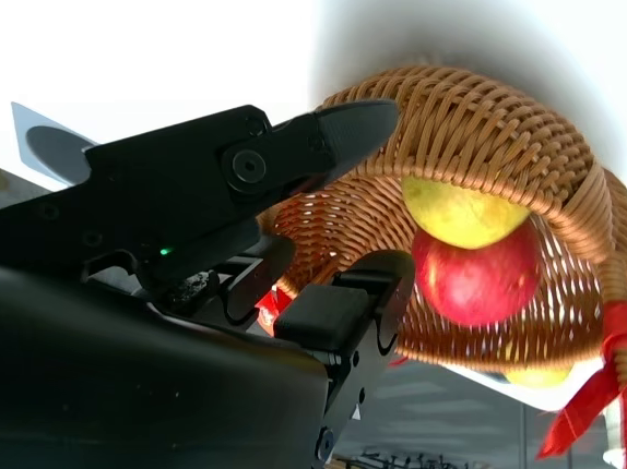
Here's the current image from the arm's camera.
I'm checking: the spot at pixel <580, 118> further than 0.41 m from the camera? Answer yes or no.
no
